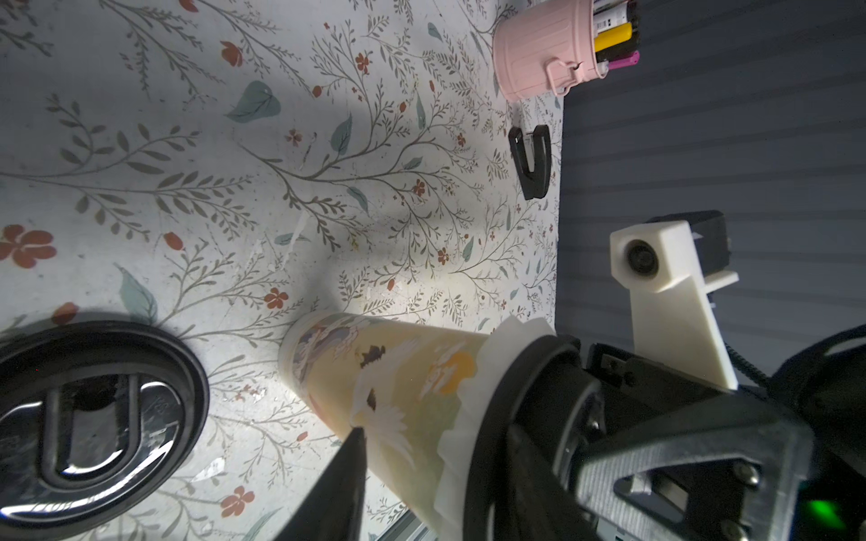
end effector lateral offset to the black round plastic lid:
left by 6 inches
